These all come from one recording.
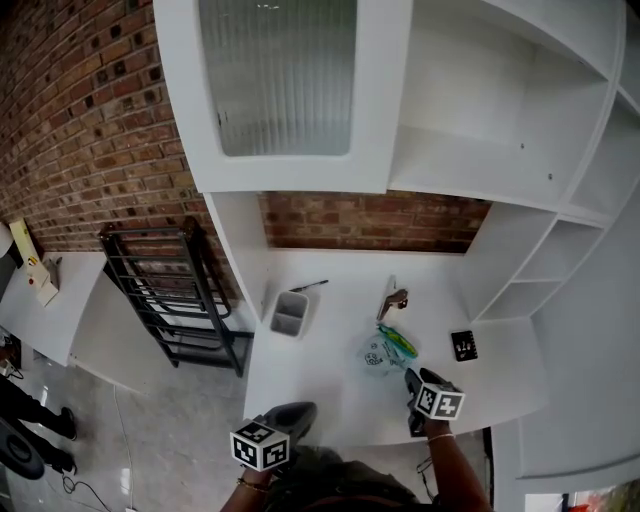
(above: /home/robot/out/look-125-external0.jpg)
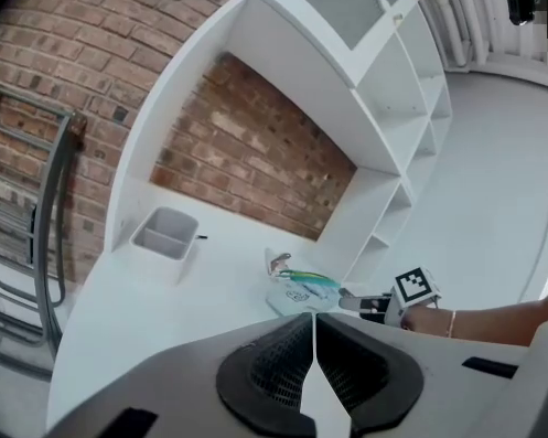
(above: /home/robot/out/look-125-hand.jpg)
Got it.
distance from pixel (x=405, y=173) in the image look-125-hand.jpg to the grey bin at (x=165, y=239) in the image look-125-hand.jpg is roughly 78.1 cm
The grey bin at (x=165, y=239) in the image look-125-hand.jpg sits 28.3 cm from the camera.
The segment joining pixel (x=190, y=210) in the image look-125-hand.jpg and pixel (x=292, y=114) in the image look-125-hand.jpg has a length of 49.7 cm.
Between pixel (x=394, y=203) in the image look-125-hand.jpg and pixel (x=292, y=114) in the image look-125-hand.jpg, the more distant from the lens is pixel (x=394, y=203) in the image look-125-hand.jpg.
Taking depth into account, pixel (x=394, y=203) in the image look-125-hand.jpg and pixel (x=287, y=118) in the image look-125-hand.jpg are 68.3 cm apart.
